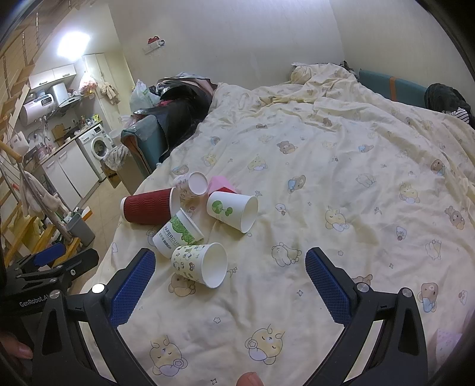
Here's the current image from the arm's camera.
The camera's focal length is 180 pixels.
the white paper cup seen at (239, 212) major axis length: 3.8 in.
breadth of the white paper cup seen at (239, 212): 2.3 in.
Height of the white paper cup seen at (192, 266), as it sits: 2.6 in.
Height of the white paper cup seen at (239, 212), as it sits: 2.4 in.
